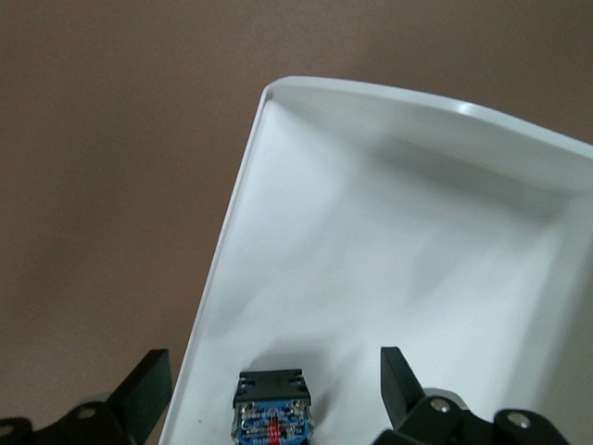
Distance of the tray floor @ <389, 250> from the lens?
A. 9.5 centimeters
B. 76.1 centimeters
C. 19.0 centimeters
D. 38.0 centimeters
C
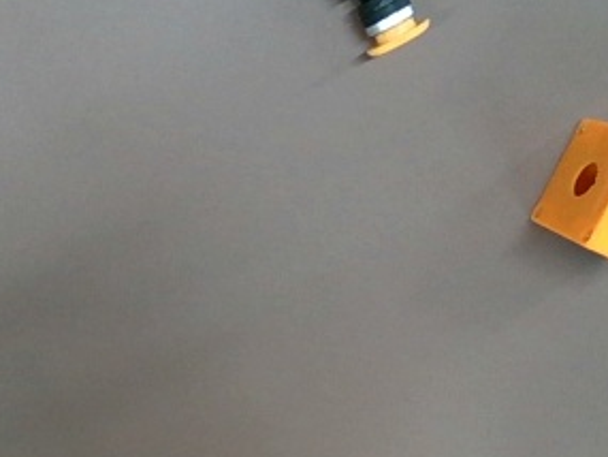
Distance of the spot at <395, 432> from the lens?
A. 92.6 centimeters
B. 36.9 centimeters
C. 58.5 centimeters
C
